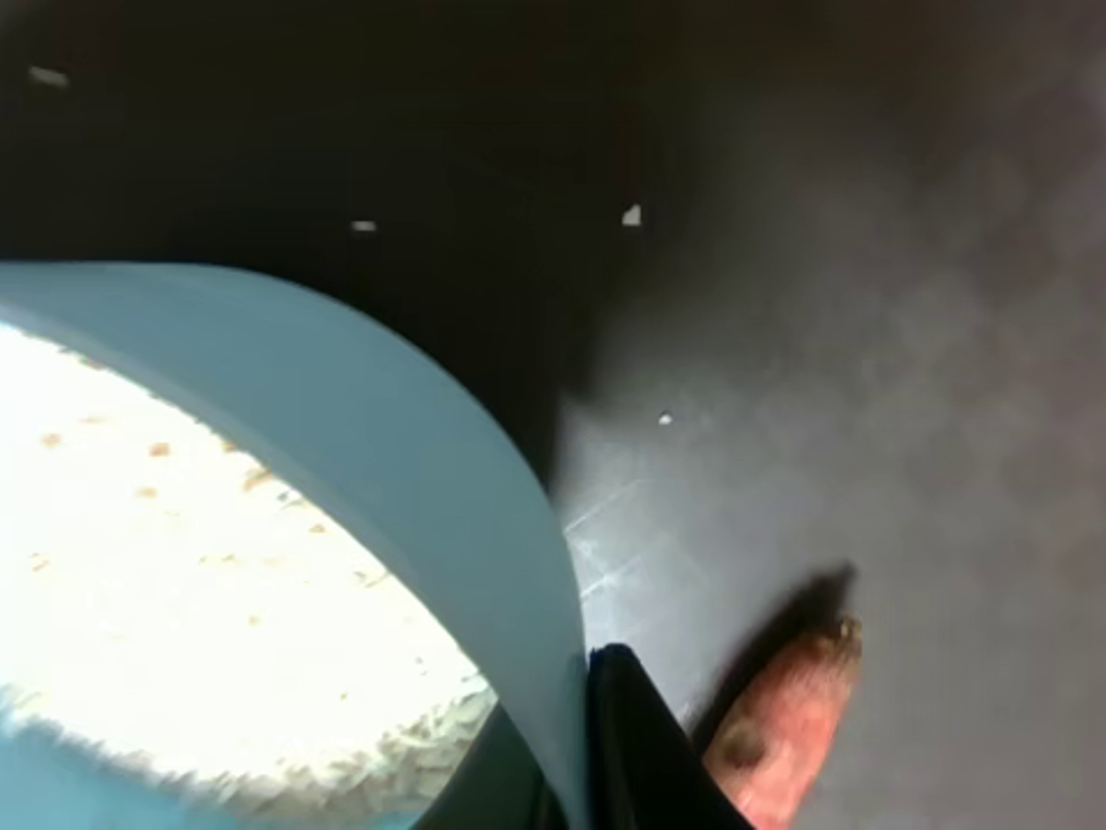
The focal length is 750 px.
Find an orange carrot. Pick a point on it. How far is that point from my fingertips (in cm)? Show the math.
Where the fingertips would meet: pixel (564, 681), depth ≈ 9.5 cm
Orange carrot: pixel (775, 734), depth ≈ 13.2 cm
Ahead = object depth − fingertip depth = 13.2 − 9.5 = 3.7 cm
Right of the fingertips ≈ 3.7 cm
Down from the fingertips ≈ 2.2 cm
Distance = √(ahead² + right² + down²) = √(3.7² + 3.7² + 2.2²) = 5.7 cm
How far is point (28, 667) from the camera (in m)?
0.123
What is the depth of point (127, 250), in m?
0.110
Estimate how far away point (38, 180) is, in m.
0.105
